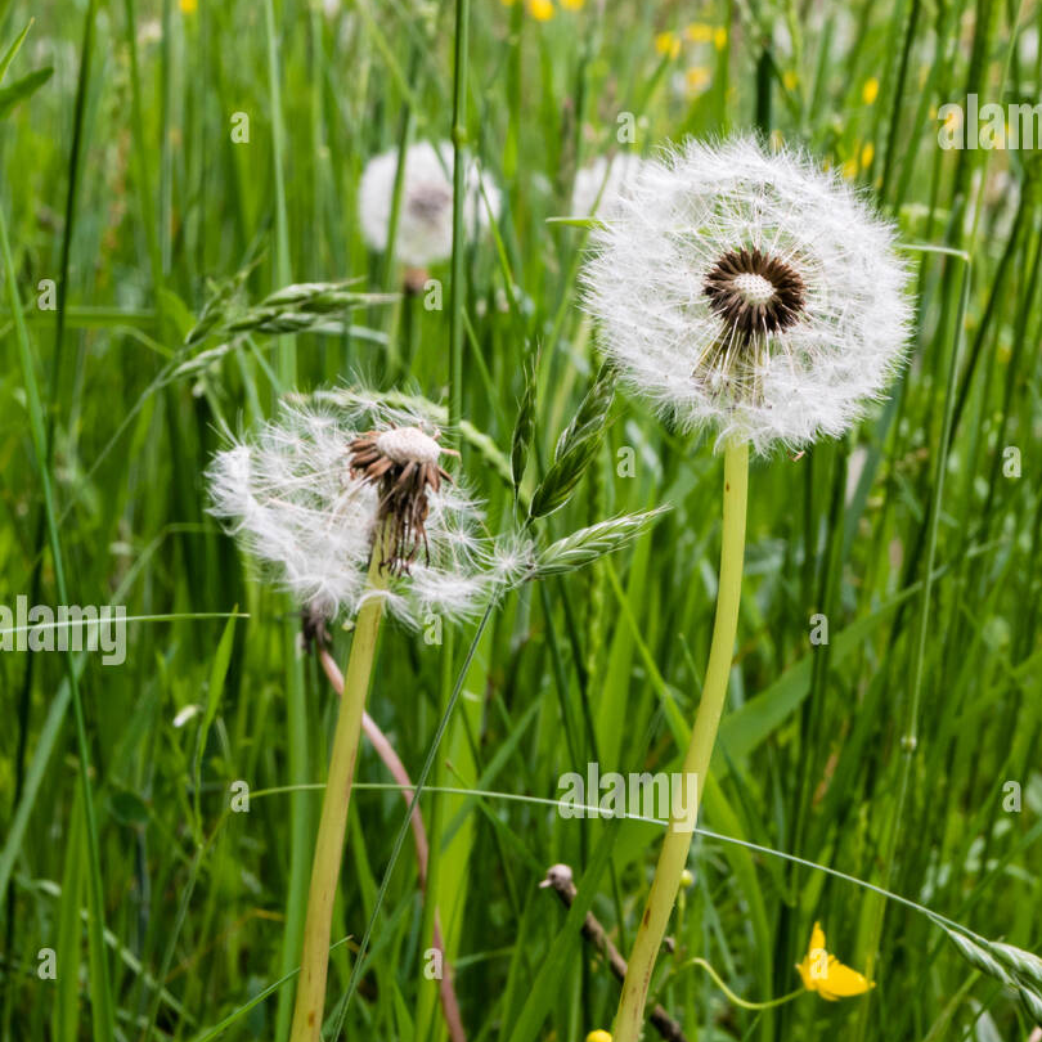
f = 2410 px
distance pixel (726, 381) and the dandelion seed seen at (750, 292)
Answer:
about 1.3 cm
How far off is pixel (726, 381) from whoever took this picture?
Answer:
about 33.9 cm
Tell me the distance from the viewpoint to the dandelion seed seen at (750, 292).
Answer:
about 34.0 cm
